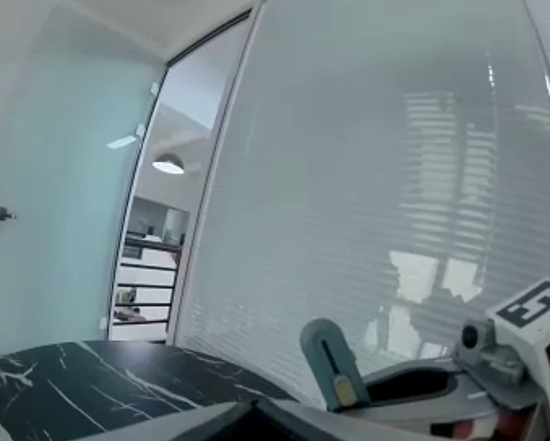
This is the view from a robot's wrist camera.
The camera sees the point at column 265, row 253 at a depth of 77.1 centimetres.
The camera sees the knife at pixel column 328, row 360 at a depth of 13.7 centimetres.
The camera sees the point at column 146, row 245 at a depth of 203.0 centimetres.
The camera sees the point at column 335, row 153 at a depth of 72.6 centimetres.
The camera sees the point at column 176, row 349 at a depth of 65.9 centimetres.
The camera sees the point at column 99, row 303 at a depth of 145.9 centimetres.
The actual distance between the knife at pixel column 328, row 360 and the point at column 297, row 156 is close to 72.4 centimetres.
